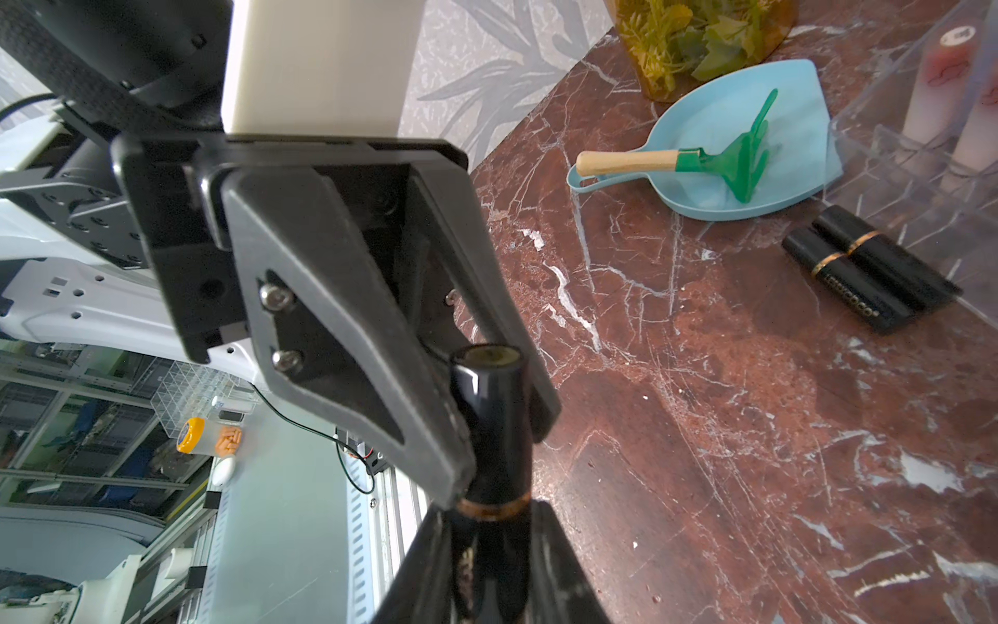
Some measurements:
Operator: If a plan requires the lipstick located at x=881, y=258 to be right of the gripper in the camera view, is that requirement met?
Robot: yes
Operator: A list sorted from nearest to farthest from the camera puts the blue dustpan before the lipstick. Is that order correct or wrong?
Robot: wrong
Operator: Suppose the image were accidentally flipped horizontally. Would the blue dustpan then show up to the right or left of the lipstick?
Robot: right
Operator: Which would a lidar pulse from the camera bounce back from later: the blue dustpan or the lipstick?
Robot: the blue dustpan
